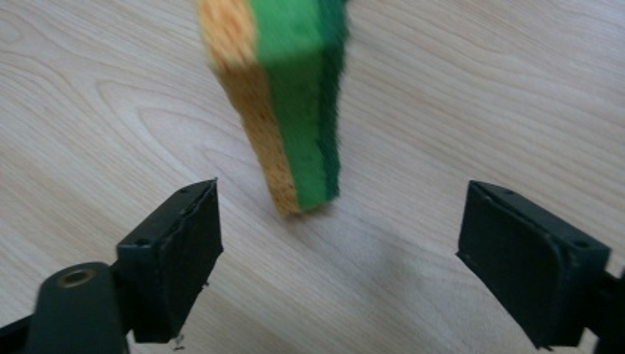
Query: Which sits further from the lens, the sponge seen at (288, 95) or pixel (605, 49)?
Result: pixel (605, 49)
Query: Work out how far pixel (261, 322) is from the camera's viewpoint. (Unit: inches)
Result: ~4.9 in
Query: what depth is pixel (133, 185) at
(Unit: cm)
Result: ~14.1 cm
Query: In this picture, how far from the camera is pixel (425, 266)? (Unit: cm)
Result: ~13.2 cm
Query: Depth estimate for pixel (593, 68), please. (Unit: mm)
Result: ~168 mm
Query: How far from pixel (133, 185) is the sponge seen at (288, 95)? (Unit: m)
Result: ~0.110 m
